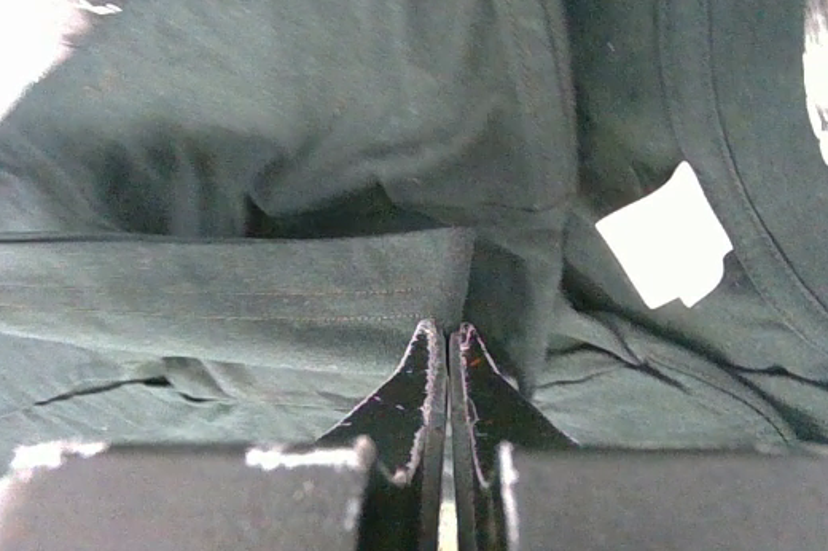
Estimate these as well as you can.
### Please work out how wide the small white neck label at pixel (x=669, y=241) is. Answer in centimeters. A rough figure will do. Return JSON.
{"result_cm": 3}

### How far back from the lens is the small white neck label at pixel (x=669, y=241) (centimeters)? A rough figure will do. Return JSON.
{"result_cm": 16}

